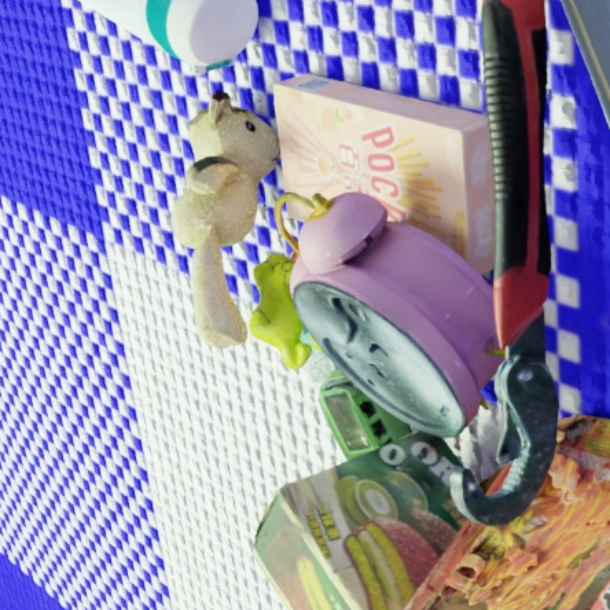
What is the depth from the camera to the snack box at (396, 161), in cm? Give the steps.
Opposite edges: (279, 147), (492, 196)
Physical span across the line of sight ≈ 12.1 cm
Span in pixels = √((492 − 279)² + (196 − 147)²) = 219 px
Focal length ≈ 1260 px
Depth = focal length × physical span / span in pixels = 1260 × 12.1 / 219 = 69.6 cm
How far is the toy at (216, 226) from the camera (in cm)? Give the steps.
Opposite edges: (248, 110), (206, 342)
Physical span across the line of sight ≈ 14.4 cm
Span in pixels = √((248 − 206)² + (342 − 110)²) = 236 px
Depth = focal length × physical span / span in pixels = 1260 × 14.4 / 236 = 76.9 cm
